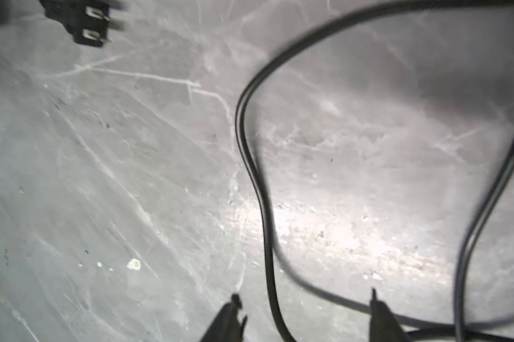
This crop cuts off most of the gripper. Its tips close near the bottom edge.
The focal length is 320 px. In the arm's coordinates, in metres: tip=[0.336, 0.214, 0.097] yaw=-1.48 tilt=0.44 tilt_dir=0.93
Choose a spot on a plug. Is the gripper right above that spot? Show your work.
Plug: at (83, 16)
Spot straight below the gripper: (349, 210)
Error right in the image ≈ -0.166 m
Error up in the image ≈ 0.100 m
Image right, in the arm's axes = (cos(yaw), sin(yaw)) = (cos(-1.48), sin(-1.48)) = (0.091, -0.996)
Image up, in the arm's axes = (-sin(yaw), cos(yaw)) = (0.996, 0.091)
Move = error right × image right + error up × image up = -0.166 × (0.091, -0.996) + 0.100 × (0.996, 0.091) = (0.084, 0.174) m
Target = tip + move = (0.336, 0.214) + (0.084, 0.174) = (0.420, 0.388) m
Length of the move = √(0.084² + 0.174²) = 0.193 m
Lined up (within 0.02 m)? 0.193 ≥ 0.02, so no
